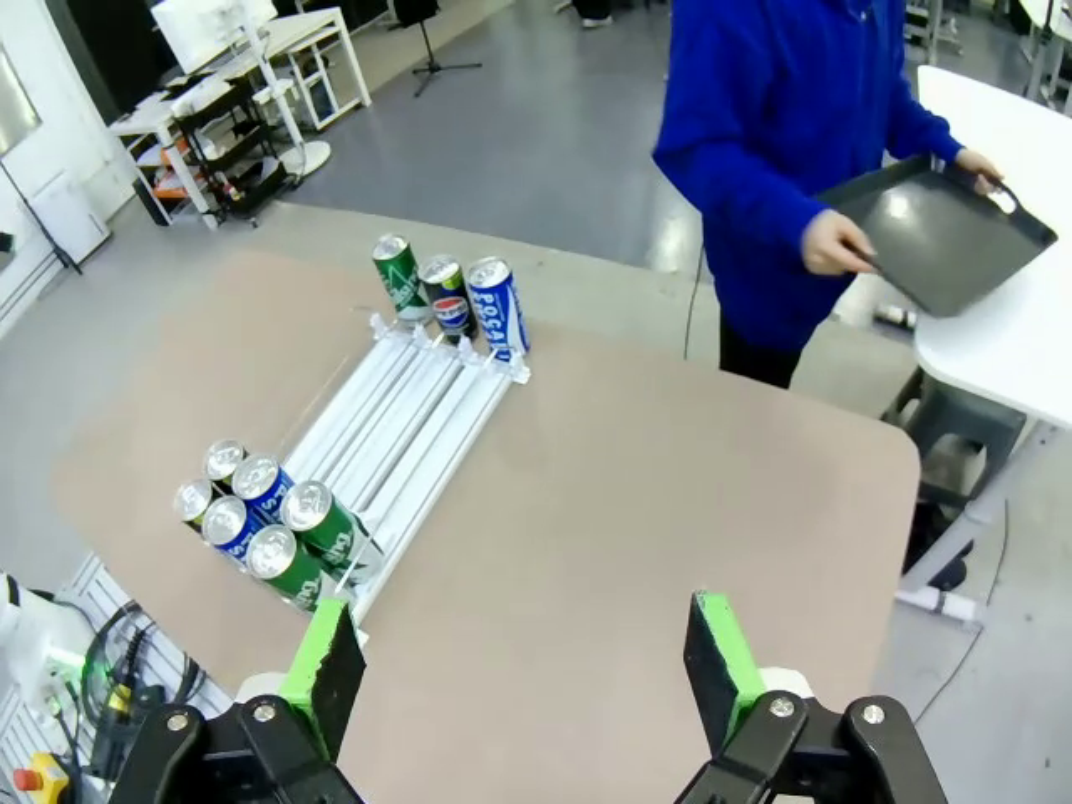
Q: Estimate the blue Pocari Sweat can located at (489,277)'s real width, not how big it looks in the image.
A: 5.1 centimetres.
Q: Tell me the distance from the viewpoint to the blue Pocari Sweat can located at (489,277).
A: 67.5 centimetres.
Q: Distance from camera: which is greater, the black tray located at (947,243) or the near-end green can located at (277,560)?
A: The black tray.
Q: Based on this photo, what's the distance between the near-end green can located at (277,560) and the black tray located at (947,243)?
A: 88.6 centimetres.
